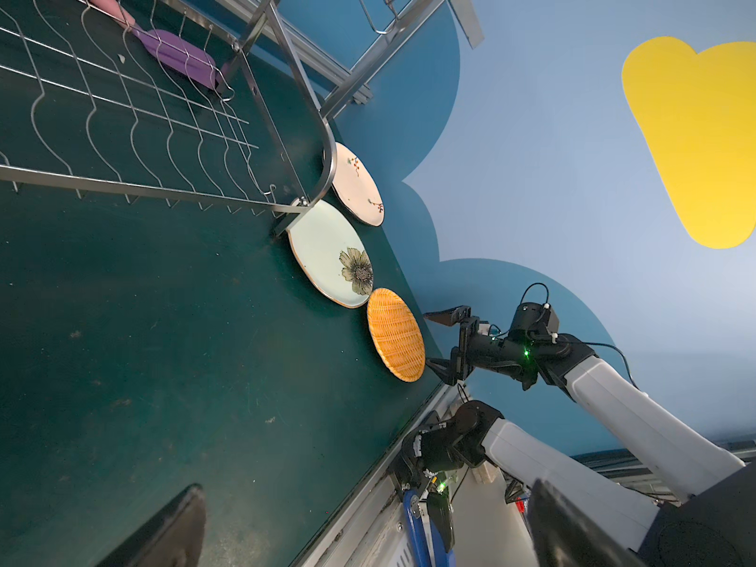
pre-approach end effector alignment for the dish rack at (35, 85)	left by 0.298 m, up by 0.132 m
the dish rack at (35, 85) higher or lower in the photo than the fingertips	higher
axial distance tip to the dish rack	0.289 m
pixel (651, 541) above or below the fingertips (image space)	below
